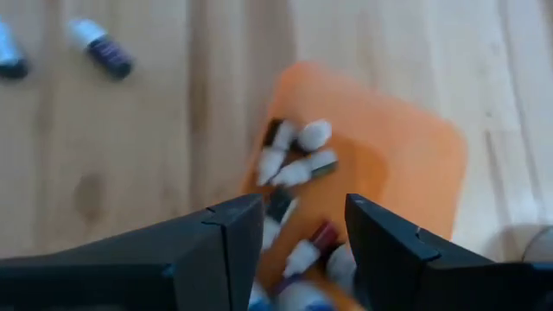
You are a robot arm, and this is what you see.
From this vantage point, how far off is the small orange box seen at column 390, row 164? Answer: 0.231 m
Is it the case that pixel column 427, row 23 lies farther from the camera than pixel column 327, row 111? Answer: yes
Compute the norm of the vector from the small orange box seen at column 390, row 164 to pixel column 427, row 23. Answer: 0.145 m
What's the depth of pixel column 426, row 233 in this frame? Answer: 0.071 m
